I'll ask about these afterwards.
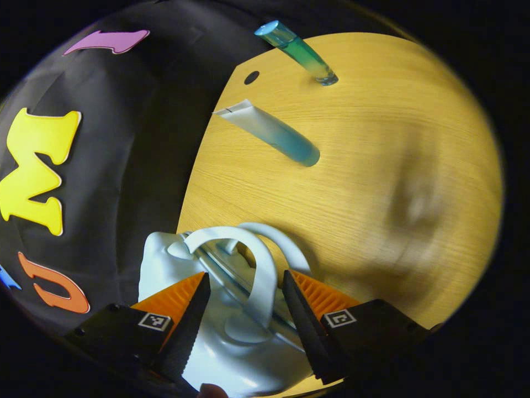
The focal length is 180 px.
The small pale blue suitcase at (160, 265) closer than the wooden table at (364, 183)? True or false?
True
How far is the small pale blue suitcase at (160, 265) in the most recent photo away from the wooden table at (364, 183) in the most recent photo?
Roughly 0.23 m
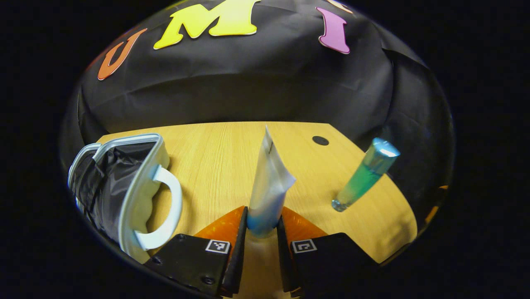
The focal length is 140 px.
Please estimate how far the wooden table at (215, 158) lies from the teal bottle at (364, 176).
Roughly 0.26 m
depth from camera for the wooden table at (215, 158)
Roughly 0.26 m
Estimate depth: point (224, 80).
Roughly 0.32 m
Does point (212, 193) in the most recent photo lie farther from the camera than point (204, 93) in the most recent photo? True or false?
False
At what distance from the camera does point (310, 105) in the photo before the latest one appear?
Roughly 0.23 m
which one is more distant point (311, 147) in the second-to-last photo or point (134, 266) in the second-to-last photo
Point (134, 266) in the second-to-last photo
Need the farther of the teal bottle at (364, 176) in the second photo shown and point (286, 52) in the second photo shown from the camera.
Point (286, 52) in the second photo shown
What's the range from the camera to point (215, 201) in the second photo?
Roughly 0.17 m
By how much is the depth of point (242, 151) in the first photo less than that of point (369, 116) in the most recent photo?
0.10 m
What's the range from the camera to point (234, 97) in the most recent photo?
Roughly 0.37 m
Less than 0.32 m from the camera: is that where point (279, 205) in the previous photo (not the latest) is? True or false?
True
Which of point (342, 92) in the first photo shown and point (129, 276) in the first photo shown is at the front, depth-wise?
Point (342, 92) in the first photo shown
